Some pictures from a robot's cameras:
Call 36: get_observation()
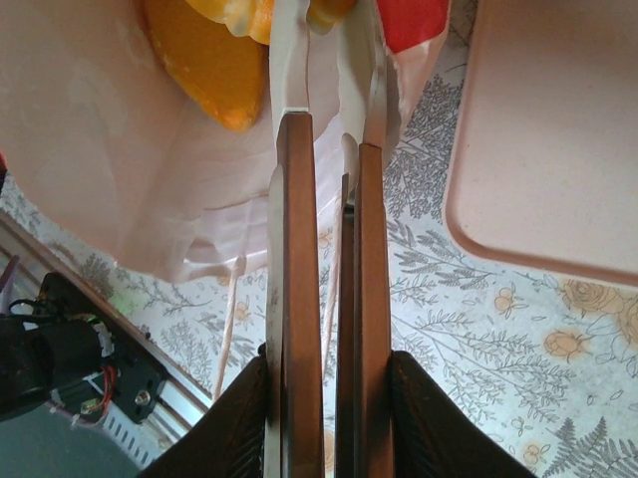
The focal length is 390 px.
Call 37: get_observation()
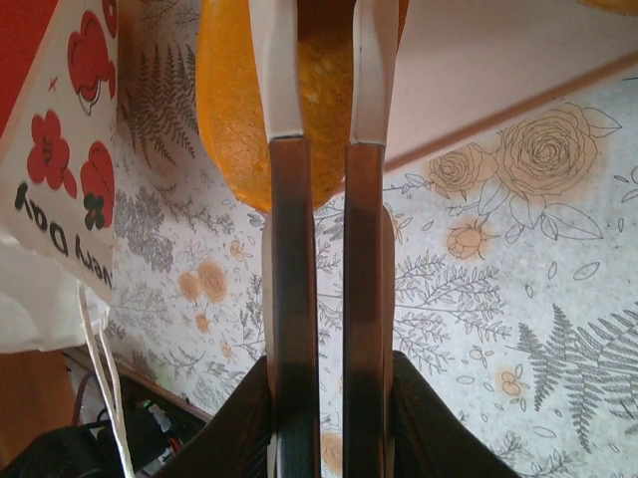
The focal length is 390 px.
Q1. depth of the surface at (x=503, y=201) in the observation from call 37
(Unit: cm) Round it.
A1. 19 centimeters

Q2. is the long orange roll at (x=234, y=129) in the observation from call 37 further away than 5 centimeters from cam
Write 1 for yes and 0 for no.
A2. 1

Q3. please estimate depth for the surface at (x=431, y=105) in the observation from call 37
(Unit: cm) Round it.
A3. 19 centimeters

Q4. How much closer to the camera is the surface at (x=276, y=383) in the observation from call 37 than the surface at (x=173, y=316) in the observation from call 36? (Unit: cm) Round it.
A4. 32 centimeters

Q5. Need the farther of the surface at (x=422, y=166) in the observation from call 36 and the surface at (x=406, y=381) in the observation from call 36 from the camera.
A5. The surface at (x=422, y=166) in the observation from call 36

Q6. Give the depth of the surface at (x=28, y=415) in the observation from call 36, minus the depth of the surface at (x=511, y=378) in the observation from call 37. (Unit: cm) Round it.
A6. 28 centimeters

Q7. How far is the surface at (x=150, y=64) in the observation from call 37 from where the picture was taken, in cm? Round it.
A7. 33 centimeters

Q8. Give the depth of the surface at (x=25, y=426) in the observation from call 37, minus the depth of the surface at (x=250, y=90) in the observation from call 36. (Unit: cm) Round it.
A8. 38 centimeters

